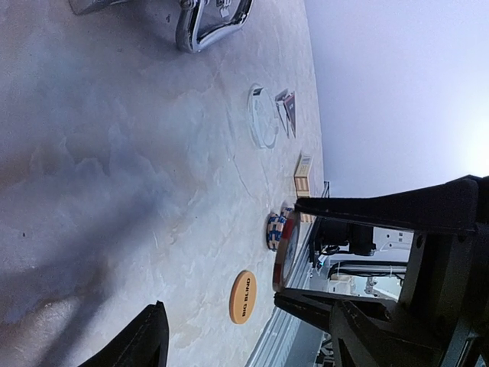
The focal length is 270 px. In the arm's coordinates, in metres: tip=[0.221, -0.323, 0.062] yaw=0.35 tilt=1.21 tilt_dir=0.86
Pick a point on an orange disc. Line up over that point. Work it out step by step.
Orange disc: at (243, 293)
Where the gripper would land: (140, 291)
Error right in the picture ≈ 0.114 m
Error up in the picture ≈ -0.041 m
Picture right, in the arm's axes = (cos(yaw), sin(yaw)) = (cos(0.35), sin(0.35)) = (0.939, 0.343)
Picture up, in the arm's axes = (-sin(yaw), cos(yaw)) = (-0.343, 0.939)
Move = error right × picture right + error up × picture up = 0.114 × (0.939, 0.343) + (-0.041) × (-0.343, 0.939) = (0.121, 0.001) m
Target = tip + move = (0.221, -0.323) + (0.121, 0.001) = (0.342, -0.322) m
Length of the move = √(0.121² + 0.001²) = 0.121 m
Lined up already (within 0.02 m)? 0.121 ≥ 0.02, so no
